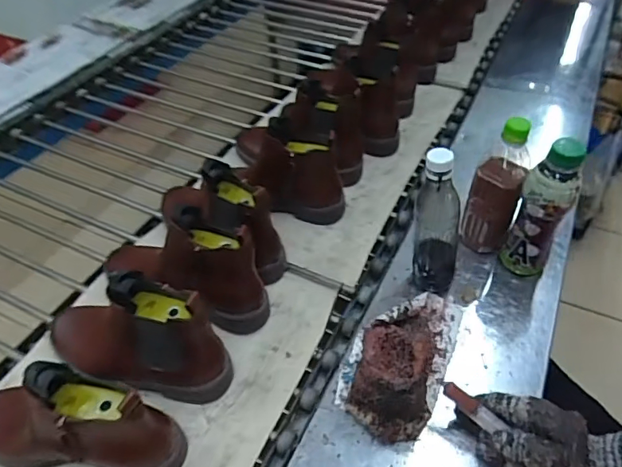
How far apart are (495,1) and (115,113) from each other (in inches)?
42.33

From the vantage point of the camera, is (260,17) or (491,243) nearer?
(491,243)

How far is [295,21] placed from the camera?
4.520 ft

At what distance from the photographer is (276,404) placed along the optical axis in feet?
1.923

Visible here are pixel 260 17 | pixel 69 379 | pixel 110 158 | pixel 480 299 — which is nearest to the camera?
pixel 69 379

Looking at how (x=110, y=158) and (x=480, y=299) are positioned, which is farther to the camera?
(x=110, y=158)

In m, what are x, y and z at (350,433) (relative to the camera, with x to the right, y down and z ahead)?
(0.043, 0.219, 0.523)

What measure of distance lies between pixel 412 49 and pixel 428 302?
23.42 inches

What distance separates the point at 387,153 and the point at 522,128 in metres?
0.354

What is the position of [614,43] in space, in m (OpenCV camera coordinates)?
(0.847, -0.530, 1.297)

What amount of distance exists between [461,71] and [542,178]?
656 mm

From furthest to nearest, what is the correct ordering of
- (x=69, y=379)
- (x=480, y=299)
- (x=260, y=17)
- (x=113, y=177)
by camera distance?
1. (x=260, y=17)
2. (x=113, y=177)
3. (x=480, y=299)
4. (x=69, y=379)

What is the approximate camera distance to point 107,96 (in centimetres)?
110.4

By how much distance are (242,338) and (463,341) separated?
0.943 ft

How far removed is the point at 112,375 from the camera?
595mm

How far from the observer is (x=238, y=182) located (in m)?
0.652

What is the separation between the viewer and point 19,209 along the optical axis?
0.849 metres

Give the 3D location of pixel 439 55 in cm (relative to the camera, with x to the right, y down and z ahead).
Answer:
(29.7, -41.1, 109.4)

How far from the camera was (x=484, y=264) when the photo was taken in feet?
2.230

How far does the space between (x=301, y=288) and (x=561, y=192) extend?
0.369 meters

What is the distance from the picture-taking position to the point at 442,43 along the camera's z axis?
1102mm

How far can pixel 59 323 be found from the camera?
62.1cm

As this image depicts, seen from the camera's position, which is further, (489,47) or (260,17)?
(260,17)
